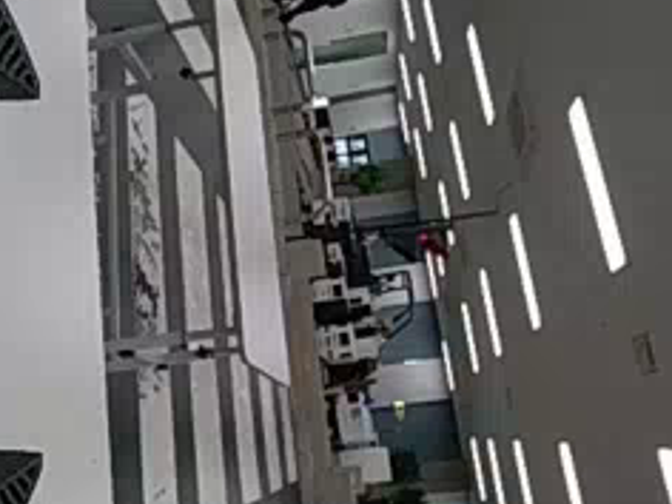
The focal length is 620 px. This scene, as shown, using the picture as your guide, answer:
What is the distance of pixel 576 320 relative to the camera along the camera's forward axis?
5.544 m

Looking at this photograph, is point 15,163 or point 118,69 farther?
point 118,69

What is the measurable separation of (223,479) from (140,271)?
1518 millimetres

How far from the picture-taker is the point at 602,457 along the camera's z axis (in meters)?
5.281

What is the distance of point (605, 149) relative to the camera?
4.425 m

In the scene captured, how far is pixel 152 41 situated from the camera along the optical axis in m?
3.537

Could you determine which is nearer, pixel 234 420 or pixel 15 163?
pixel 15 163

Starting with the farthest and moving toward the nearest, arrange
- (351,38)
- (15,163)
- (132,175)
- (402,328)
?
(402,328) → (351,38) → (132,175) → (15,163)

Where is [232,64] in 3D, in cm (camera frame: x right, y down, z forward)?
(-29.6, -52.8, 173.0)

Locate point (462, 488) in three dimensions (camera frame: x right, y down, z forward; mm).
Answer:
(2208, 4196, 11120)

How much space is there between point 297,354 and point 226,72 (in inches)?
228.80

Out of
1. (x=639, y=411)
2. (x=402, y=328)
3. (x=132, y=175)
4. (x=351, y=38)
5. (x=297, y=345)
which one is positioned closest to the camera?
(x=132, y=175)

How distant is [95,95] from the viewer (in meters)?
2.113

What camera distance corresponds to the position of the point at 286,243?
6.966m

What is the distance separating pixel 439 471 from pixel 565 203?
7.092 meters

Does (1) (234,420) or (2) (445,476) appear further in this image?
(2) (445,476)

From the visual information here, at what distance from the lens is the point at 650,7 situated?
3.589 metres

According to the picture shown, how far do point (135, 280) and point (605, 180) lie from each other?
332.6 cm

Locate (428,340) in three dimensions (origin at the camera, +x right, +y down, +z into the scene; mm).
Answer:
(1591, 1566, 11125)

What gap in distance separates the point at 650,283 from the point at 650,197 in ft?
1.755

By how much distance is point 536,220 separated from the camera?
6.324m

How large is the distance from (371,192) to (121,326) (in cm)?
802.1

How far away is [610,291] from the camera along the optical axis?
4689mm
